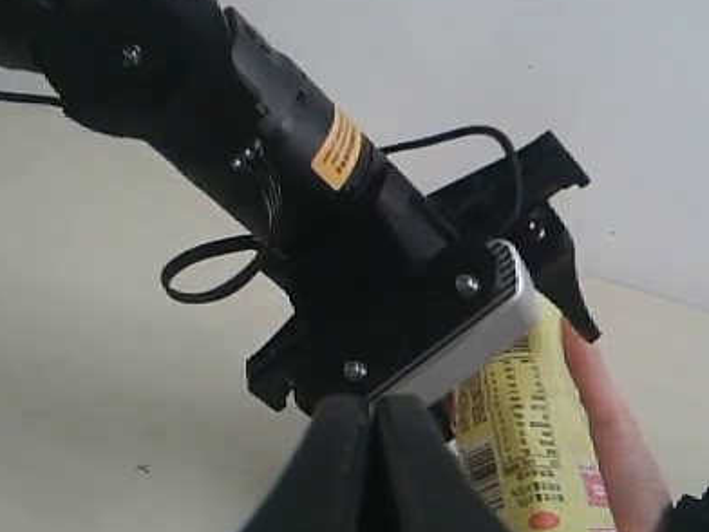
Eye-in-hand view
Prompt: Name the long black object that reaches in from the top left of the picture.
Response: a robot arm

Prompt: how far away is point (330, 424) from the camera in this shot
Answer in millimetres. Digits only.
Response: 106

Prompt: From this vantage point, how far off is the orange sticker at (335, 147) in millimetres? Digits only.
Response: 306

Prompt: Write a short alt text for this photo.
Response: Black robot arm beside a hand-held yellow package

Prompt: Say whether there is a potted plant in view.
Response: No, there is no potted plant in view.

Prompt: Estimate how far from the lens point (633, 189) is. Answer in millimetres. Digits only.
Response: 707

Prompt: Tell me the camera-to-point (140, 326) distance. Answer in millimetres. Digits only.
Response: 626

